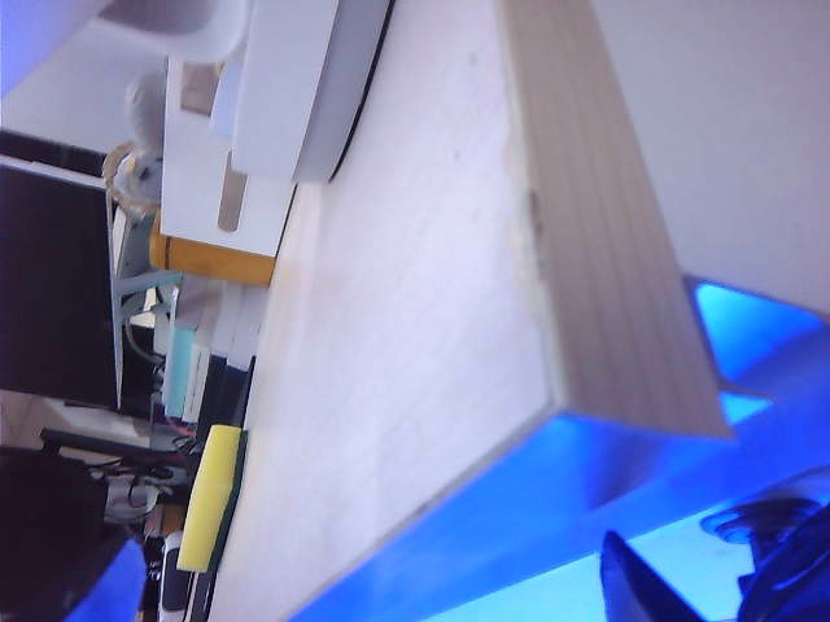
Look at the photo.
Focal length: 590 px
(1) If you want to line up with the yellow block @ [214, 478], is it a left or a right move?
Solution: left
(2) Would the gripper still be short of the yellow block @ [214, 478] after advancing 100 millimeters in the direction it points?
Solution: yes
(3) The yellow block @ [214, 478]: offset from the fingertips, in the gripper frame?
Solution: 158 millimeters to the left, 272 millimeters down, 258 millimeters forward
